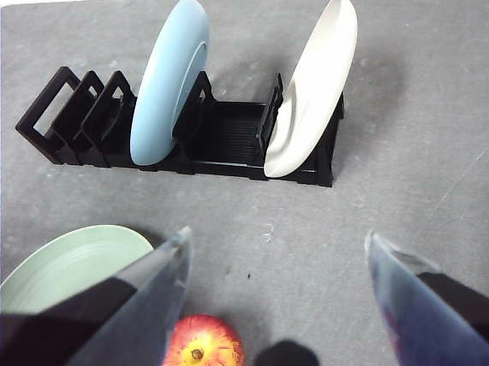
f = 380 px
- Quick sanity check: is the green plate seen at <82, 257> closer than 0.16 meters to the end effector tips? Answer yes or no.
- no
- Give the along-axis distance from the fingertip plane to the apple.
- In the gripper's forward direction, the gap from the tips to the apple measures 0.124 meters.
- How far ahead along the tool axis is the blue plate seen at <180, 52> from the TCP?
- For the fingertips to be even with the blue plate seen at <180, 52>, the arm must advance 0.268 meters.
- to point at the apple how must the gripper move in left right and up down
- For a straight-on approach to the apple, shift the end effector 0.061 meters to the left and 0.175 meters down.
- Tell me the horizontal and vertical moves to align the end effector with the blue plate seen at <180, 52>.
- In the plane normal to the approach direction, the tool must move to align with the blue plate seen at <180, 52> by 0.095 meters to the left and 0.041 meters up.
